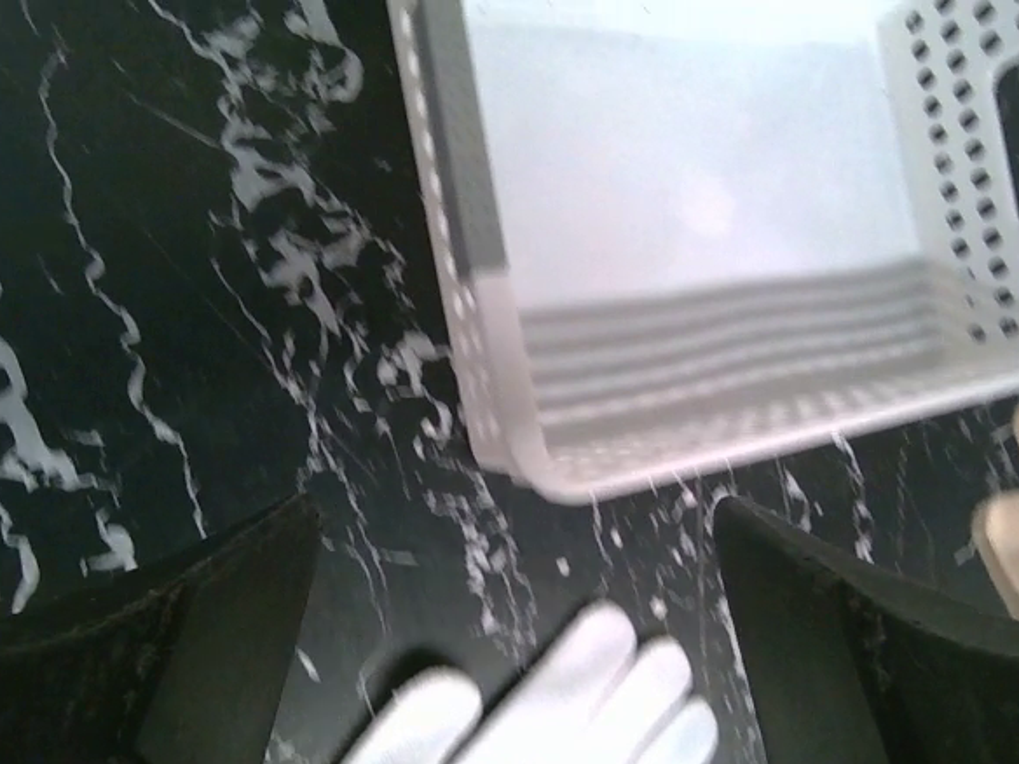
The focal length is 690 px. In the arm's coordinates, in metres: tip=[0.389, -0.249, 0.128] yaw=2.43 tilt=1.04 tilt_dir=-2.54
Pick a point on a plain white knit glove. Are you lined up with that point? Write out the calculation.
Plain white knit glove: at (599, 745)
Where the gripper would land if lowered straight down: (394, 507)
Gap right in the image ~ 0.082 m
Gap up in the image ~ -0.094 m
Image right, in the arm's axes = (cos(yaw), sin(yaw)) = (cos(2.43), sin(2.43)) = (-0.757, 0.653)
Image up, in the arm's axes = (-sin(yaw), cos(yaw)) = (-0.653, -0.757)
Move = gap right * image right + gap up * image up = 0.082 * (-0.757, 0.653) + (-0.094) * (-0.653, -0.757) = (-0.001, 0.125) m
Goal = tip + move = (0.389, -0.249) + (-0.001, 0.125) = (0.388, -0.124) m
Length of the move = sqrt((-0.001)**2 + 0.125**2) = 0.125 m
Lined up (within 0.02 m)? 0.125 >= 0.02, so no
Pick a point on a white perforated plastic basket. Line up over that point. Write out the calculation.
White perforated plastic basket: at (738, 231)
Where the gripper would land if lowered straight down: (394, 507)
Gap right in the image ~ 0.154 m
Gap up in the image ~ 0.128 m
Image right, in the arm's axes = (cos(yaw), sin(yaw)) = (cos(2.43), sin(2.43)) = (-0.757, 0.653)
Image up, in the arm's axes = (-sin(yaw), cos(yaw)) = (-0.653, -0.757)
Move = gap right * image right + gap up * image up = 0.154 * (-0.757, 0.653) + 0.128 * (-0.653, -0.757) = (-0.200, 0.004) m
Goal = tip + move = (0.389, -0.249) + (-0.200, 0.004) = (0.189, -0.245) m
Length of the move = sqrt((-0.200)**2 + 0.004**2) = 0.200 m
Lined up before moving (within 0.02 m)? 0.200 >= 0.02, so no
